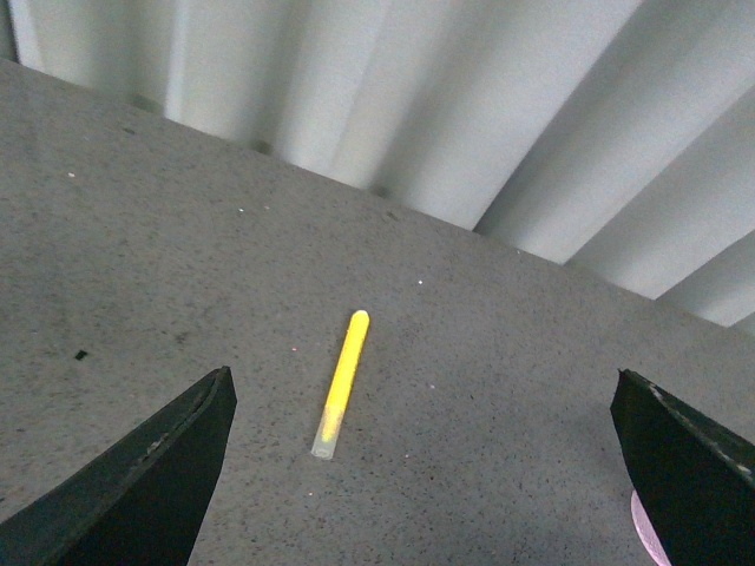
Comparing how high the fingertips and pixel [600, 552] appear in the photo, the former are higher.
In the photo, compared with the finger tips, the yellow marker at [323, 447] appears lower.
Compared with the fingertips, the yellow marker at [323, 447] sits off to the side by 4.6 cm to the left.
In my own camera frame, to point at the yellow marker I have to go down.
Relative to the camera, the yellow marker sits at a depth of 33.1 cm.
